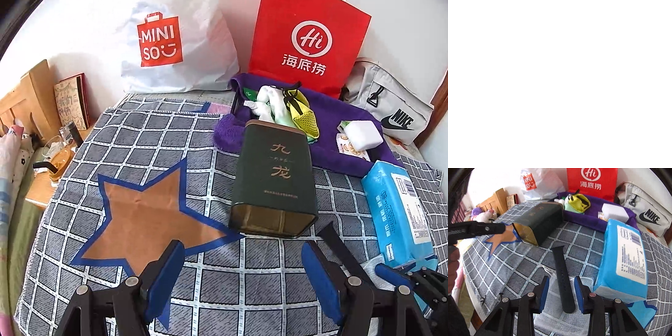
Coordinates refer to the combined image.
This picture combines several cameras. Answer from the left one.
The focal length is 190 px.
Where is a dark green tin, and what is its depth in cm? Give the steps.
Position in the image: (275, 176)
Edges: (235, 175), (315, 183)
Span in pixels = sqrt((315 - 235)^2 + (183 - 175)^2) = 80 px
Physical span ≈ 7.8 cm
Depth = focal length * physical span / span in pixels = 190 * 7.8 / 80 = 18.5 cm
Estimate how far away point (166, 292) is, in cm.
7.7
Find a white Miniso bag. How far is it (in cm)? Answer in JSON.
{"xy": [172, 41], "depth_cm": 21.5}
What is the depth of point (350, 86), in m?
0.36
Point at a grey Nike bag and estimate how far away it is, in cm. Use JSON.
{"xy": [394, 109], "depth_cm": 34.0}
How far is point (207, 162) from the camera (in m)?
0.24
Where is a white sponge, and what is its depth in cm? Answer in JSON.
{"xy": [364, 133], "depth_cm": 27.2}
